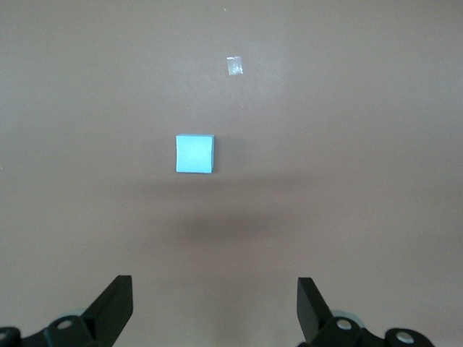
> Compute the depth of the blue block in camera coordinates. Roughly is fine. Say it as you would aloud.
Eighteen inches
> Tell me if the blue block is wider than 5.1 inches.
No
